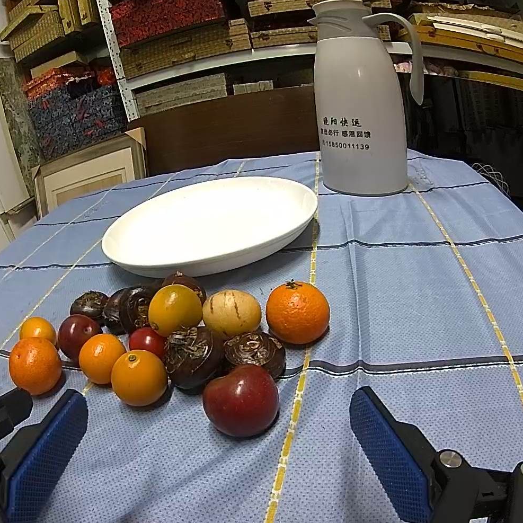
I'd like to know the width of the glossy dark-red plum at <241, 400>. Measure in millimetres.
About 39 millimetres.
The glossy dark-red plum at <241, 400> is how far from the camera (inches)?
6.2 inches or so.
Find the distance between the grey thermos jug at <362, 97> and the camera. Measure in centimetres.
Its depth is about 34.1 centimetres.
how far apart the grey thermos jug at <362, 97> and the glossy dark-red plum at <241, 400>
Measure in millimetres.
It's about 405 millimetres.
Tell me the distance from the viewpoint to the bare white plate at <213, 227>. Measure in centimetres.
Close to 40.6 centimetres.
